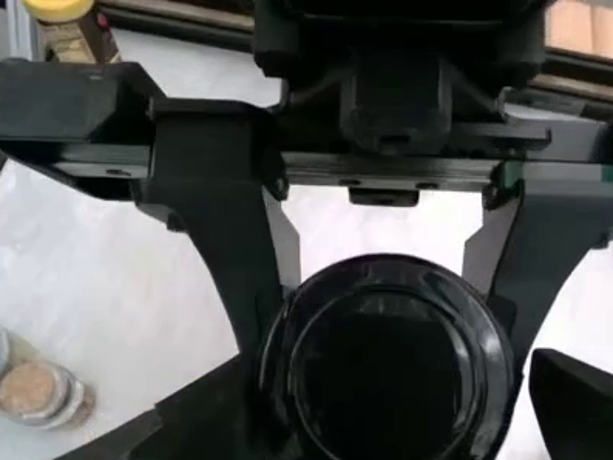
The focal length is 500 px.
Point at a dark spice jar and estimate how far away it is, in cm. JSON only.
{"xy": [389, 378], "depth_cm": 8.7}
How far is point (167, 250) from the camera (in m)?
0.421
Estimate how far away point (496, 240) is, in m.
0.125
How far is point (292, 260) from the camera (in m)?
0.132
